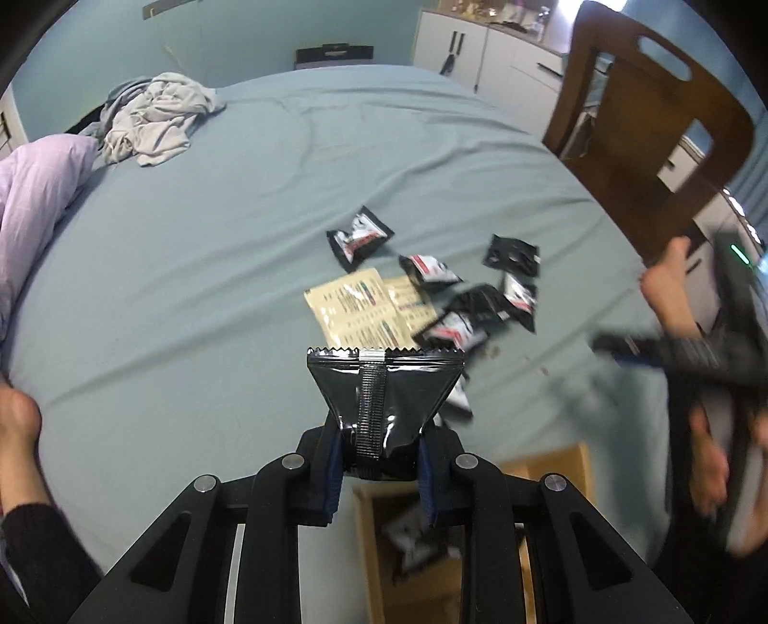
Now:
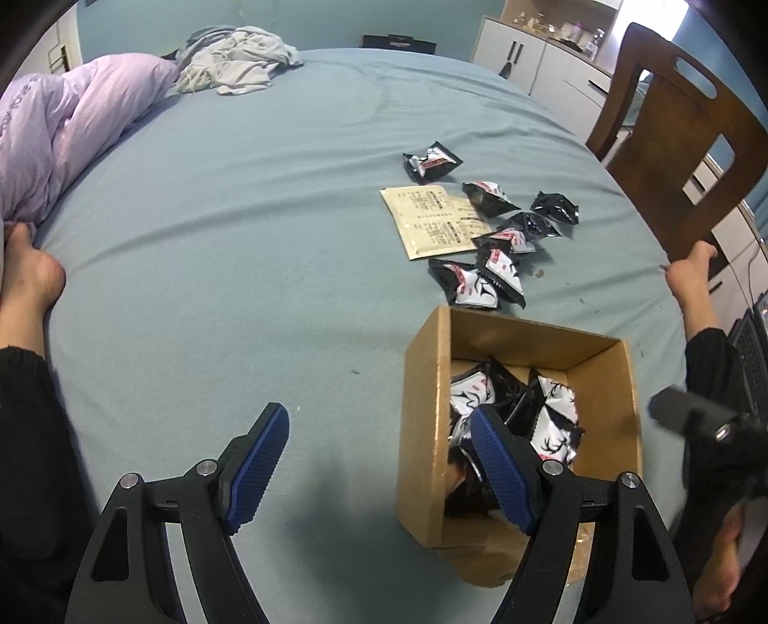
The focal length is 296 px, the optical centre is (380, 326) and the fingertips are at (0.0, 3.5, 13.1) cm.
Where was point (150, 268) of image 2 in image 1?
[106, 416]
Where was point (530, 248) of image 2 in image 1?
[480, 336]
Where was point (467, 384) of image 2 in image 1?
[409, 518]
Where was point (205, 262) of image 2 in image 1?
[150, 411]
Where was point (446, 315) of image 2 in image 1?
[365, 502]
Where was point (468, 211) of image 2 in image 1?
[407, 295]
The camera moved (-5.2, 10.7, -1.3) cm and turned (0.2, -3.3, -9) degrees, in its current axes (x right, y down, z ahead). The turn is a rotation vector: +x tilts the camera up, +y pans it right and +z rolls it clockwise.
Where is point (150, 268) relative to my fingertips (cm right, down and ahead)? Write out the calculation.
Match in image 1: (106, 416)
Lens distortion: too large to triangulate
Estimated depth ≈ 22.4 cm
Right of the camera ≈ -23.0 cm
Down from the camera ≈ -5.8 cm
Offset = (right, down, depth) - fingertips = (-23.0, -5.8, 22.4) - (0.0, 3.5, 13.1) = (-23.0, -9.3, 9.3) cm
Between the fingers? no
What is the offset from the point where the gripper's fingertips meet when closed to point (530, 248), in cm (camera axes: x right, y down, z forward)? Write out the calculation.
Match in image 1: (480, 336)
Lens distortion: too large to triangulate
Estimated depth ≈ 26.6 cm
Right of the camera ≈ 15.3 cm
Down from the camera ≈ -7.9 cm
Offset = (right, down, depth) - fingertips = (15.3, -7.9, 26.6) - (0.0, 3.5, 13.1) = (15.3, -11.4, 13.5) cm
Between the fingers? no
